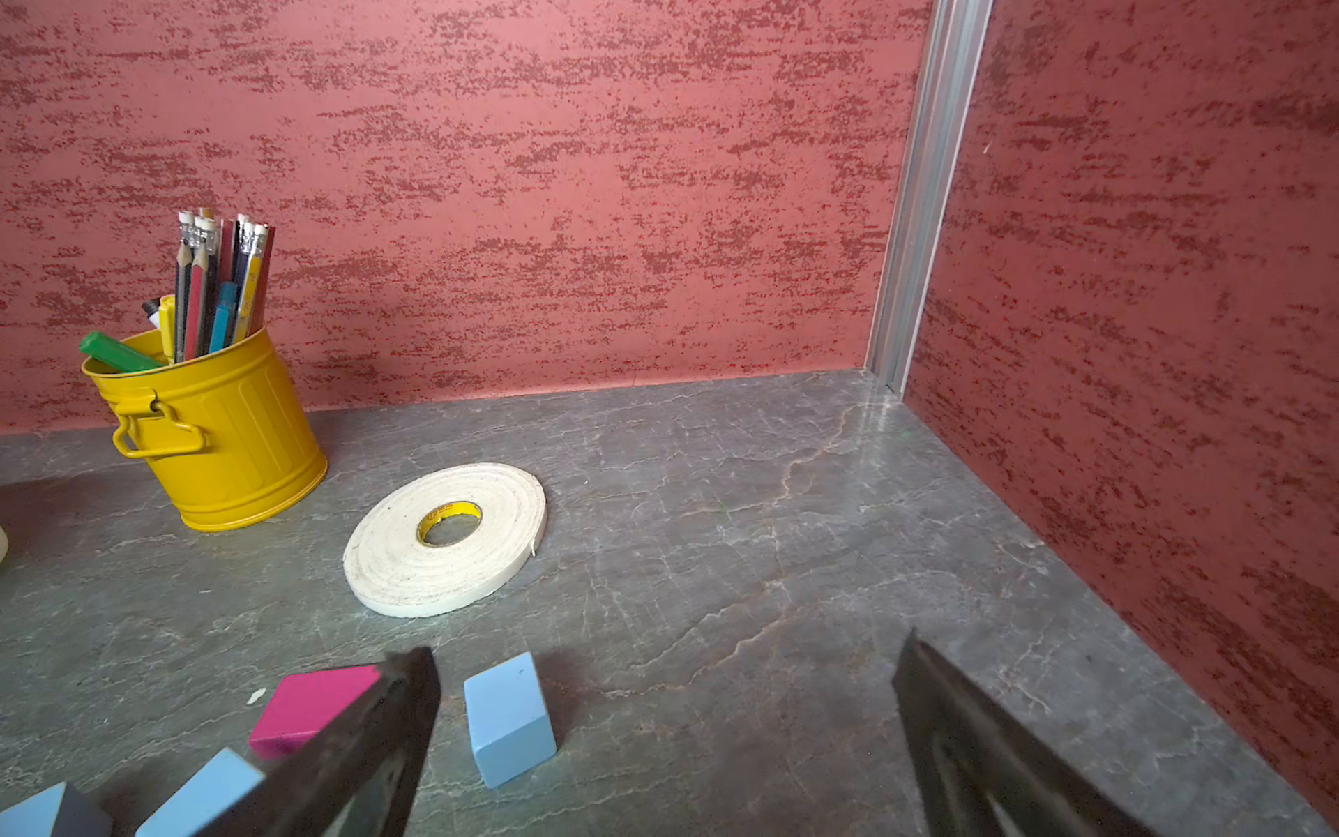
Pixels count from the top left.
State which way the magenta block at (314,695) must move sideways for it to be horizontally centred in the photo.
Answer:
right
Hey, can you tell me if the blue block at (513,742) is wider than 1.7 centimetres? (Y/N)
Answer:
Y
